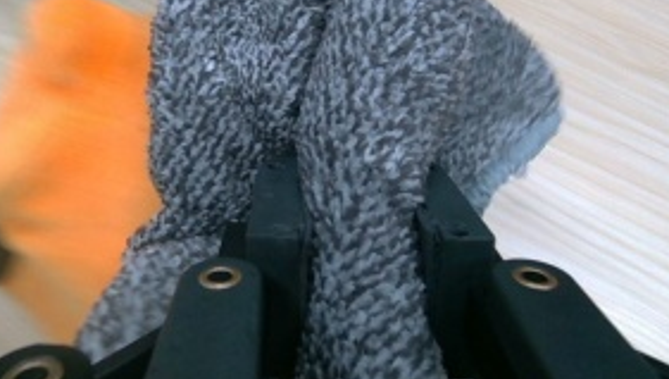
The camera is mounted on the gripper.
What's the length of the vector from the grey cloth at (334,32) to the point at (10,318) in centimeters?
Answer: It comes to 17.9 cm.
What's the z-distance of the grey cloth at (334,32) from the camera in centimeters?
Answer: I'd say 8.3 cm.
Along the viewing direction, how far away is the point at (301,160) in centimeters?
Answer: I'd say 8.6 cm.
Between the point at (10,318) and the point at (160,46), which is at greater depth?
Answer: That would be the point at (10,318).
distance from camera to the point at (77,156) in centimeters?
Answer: Approximately 10.3 cm.
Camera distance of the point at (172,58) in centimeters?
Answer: Its depth is about 8.8 cm.
